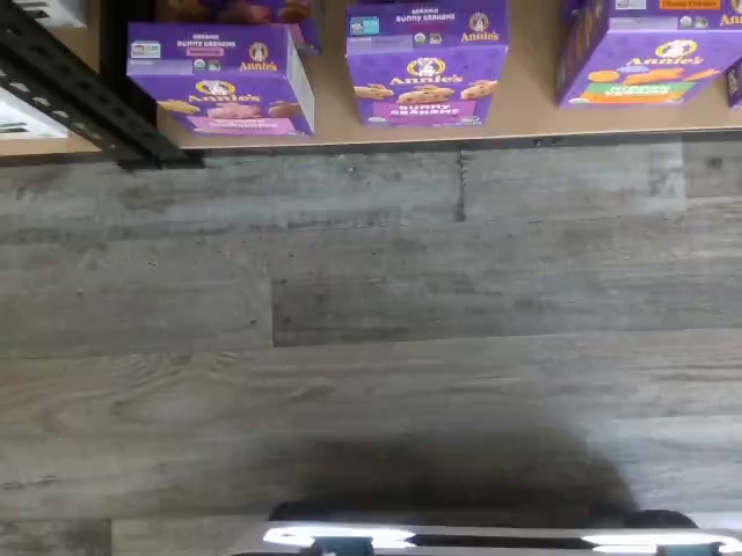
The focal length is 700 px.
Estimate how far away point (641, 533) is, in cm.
53.4
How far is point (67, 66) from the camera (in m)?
0.569
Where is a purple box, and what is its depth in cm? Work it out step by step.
Location: (426, 60)
Opposite edges: (348, 63), (504, 63)
Apparent size = 504 - 348 = 156 px
Physical size ~ 13.8 cm
Distance from the camera = focal length * physical size / apparent size = 700 * 13.8 / 156 = 61.9 cm
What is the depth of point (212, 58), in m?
0.600
